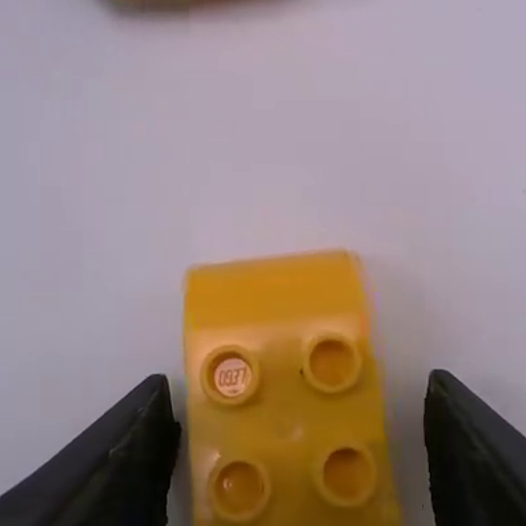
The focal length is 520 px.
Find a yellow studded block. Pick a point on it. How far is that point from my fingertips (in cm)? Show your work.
Where the fingertips would meet: at (301, 404), depth ≈ 9.5 cm
Yellow studded block: at (288, 440), depth ≈ 7.8 cm
Ahead = object depth - fingertip depth = 7.8 - 9.5 = -1.7 cm
Right of the fingertips ≈ -0.2 cm
Down from the fingertips ≈ -0.1 cm
Distance = sqrt(ahead^2 + right^2 + down^2) = sqrt((-1.7)^2 + (-0.2)^2 + (-0.1)^2) = 1.7 cm
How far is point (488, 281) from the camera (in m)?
0.110
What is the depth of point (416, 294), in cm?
10.9
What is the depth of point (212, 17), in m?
0.135
